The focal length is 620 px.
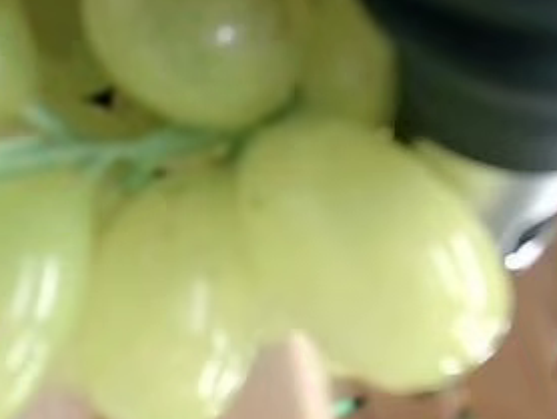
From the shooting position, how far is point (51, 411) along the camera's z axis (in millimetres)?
191

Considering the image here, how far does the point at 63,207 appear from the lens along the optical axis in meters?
0.077

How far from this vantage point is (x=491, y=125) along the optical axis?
80 mm

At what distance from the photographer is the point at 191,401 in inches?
3.34

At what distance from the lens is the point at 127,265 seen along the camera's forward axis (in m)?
0.083

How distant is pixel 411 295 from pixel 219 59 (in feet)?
0.124

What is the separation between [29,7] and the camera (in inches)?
3.66

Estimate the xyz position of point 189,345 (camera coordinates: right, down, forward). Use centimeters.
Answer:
(-1.2, 1.8, 8.2)

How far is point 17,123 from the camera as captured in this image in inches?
3.09

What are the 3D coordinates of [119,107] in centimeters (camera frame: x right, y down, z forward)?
(-2.3, -1.5, 8.8)

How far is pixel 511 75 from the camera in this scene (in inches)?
2.78

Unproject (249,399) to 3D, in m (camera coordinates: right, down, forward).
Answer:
(-0.008, 0.049, 0.162)

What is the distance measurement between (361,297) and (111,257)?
0.109ft

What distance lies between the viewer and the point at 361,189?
82mm

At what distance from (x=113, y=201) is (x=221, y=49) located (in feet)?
0.082

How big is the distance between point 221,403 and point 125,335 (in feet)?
0.057

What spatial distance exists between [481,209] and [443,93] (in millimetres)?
21
